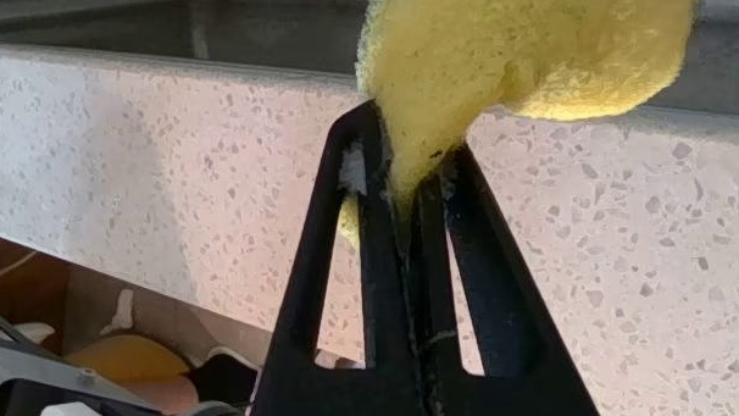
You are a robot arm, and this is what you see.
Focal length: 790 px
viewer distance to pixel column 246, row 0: 54.9 centimeters
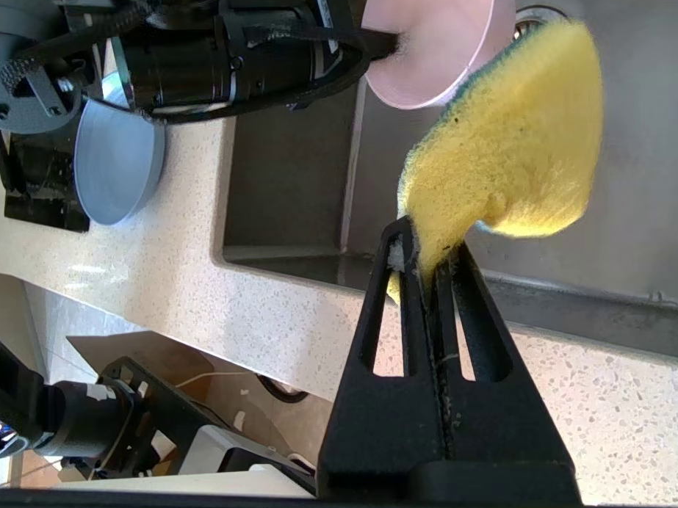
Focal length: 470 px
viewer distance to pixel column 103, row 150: 66.3 centimeters
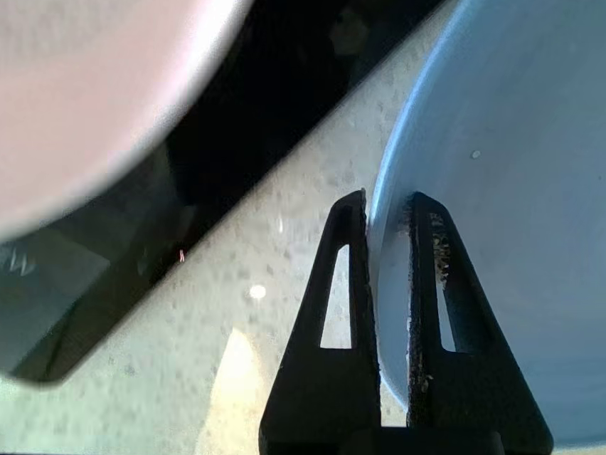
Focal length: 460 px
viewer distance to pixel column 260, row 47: 11.4 centimeters
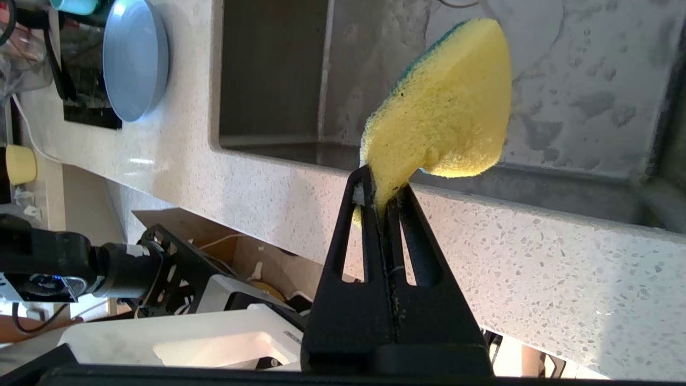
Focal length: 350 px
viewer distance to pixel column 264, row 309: 46.0 centimeters
